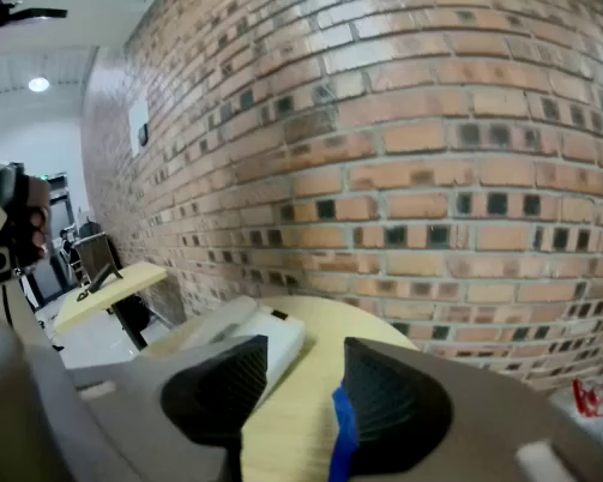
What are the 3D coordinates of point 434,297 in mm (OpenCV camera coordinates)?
(288, 121, 329)

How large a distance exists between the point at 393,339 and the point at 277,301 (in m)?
0.306

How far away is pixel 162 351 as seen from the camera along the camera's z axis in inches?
11.66

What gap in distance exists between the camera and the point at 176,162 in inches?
22.77

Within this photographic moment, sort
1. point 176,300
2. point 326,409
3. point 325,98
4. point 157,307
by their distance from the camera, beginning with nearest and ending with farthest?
point 326,409, point 325,98, point 176,300, point 157,307

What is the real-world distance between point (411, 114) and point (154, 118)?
3.129 ft

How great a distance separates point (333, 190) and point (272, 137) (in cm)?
19.1

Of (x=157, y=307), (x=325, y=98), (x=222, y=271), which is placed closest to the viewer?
(x=325, y=98)

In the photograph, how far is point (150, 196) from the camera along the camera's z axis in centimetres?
76.7

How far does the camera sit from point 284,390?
0.225 metres

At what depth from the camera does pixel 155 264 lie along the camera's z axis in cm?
101.6

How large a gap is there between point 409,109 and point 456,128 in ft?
0.296

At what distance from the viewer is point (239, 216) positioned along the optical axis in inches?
19.95

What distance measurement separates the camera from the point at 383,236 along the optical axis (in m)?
0.348

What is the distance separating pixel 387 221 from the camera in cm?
33.5

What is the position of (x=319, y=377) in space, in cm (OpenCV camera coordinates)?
(2.8, 21.3, 24.1)

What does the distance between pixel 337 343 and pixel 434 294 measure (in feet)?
0.766

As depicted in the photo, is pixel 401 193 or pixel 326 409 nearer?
pixel 326 409

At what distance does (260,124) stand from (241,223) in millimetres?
271

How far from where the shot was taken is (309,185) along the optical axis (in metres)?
0.385

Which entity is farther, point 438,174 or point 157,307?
point 157,307

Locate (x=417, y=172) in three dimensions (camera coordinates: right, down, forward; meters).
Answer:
(0.210, -0.127, 0.285)

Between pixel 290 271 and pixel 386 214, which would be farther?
pixel 290 271
